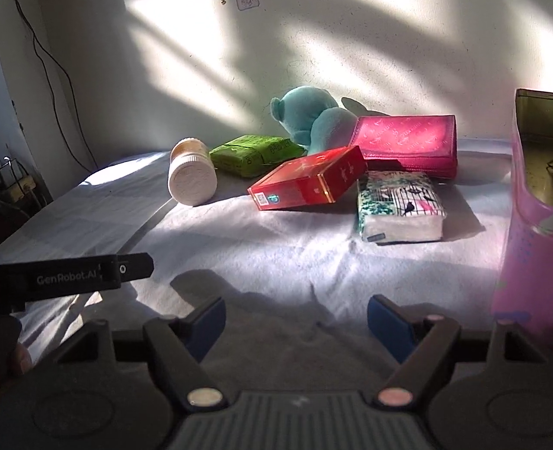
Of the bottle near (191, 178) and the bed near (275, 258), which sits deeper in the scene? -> the bottle
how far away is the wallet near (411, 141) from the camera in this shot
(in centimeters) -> 26.1 cm
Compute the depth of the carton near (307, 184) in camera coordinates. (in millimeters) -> 234 mm
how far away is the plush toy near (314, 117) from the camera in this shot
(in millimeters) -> 344 mm
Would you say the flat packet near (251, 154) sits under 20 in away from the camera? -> yep
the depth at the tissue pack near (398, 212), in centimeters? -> 19.1 cm
